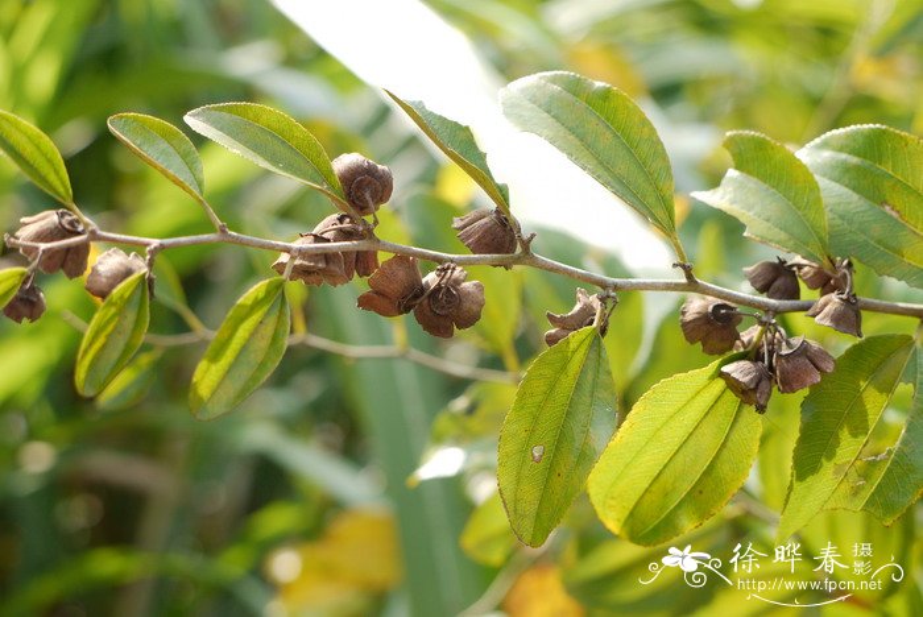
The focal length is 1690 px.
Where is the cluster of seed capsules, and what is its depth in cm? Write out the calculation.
Location: (769, 335)
Edge pixels: (706, 352), (852, 292)
Size in the image = √((852 − 706)² + (352 − 292)²) = 158 px
Actual size ≈ 3.2 cm
Distance from the camera = focal length × actual size ÷ size in the image = 1690 × 3.2 ÷ 158 = 34.2 cm
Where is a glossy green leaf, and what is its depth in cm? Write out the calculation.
Location: (555, 433)
Edge pixels: (521, 538), (590, 327)
Size in the image = √((590 − 521)² + (538 − 327)²) = 222 px
Actual size ≈ 4.5 cm
Distance from the camera = focal length × actual size ÷ size in the image = 1690 × 4.5 ÷ 222 = 34.3 cm
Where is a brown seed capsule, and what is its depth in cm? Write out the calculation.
Location: (52, 234)
Edge pixels: (27, 216), (85, 269)
Size in the image = √((85 − 27)² + (269 − 216)²) = 79 px
Actual size ≈ 1.6 cm
Distance from the camera = focal length × actual size ÷ size in the image = 1690 × 1.6 ÷ 79 = 34.2 cm
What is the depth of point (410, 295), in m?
0.34
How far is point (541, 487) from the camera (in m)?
0.34
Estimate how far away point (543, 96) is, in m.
0.35
